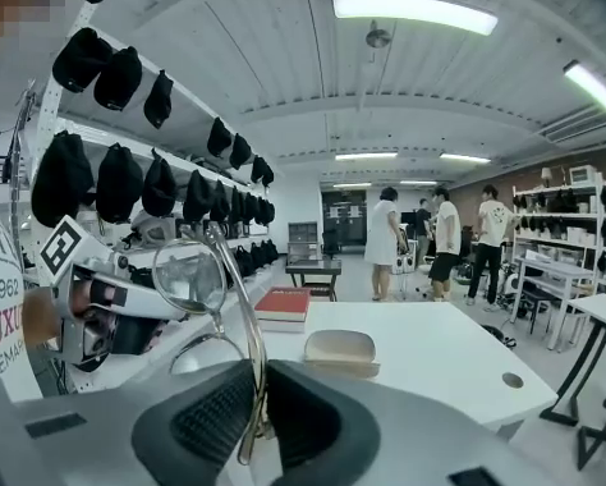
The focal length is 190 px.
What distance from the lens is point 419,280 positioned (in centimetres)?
359.3

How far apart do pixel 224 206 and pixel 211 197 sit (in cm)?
21.8

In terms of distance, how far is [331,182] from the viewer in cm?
508.2

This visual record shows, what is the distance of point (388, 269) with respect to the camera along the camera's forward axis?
8.682 feet

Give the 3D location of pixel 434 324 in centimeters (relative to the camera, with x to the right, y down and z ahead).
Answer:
(46.2, 26.4, 58.9)

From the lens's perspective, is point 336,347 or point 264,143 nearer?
point 336,347

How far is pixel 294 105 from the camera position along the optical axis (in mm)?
2489

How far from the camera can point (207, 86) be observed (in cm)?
180.2

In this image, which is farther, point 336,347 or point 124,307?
point 336,347

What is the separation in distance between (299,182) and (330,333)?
5064 millimetres

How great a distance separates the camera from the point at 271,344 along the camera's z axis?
492mm

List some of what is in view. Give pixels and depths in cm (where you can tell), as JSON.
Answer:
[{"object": "glasses", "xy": [192, 276]}, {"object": "case", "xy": [341, 349], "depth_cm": 44.4}]

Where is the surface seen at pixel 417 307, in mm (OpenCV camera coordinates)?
(479, 252, 736)

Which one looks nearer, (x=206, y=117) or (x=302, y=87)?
(x=206, y=117)

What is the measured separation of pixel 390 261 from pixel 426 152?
3.345 m

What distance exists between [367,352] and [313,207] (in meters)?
4.923

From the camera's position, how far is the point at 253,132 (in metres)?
3.137

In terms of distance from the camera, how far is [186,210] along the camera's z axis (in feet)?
2.597
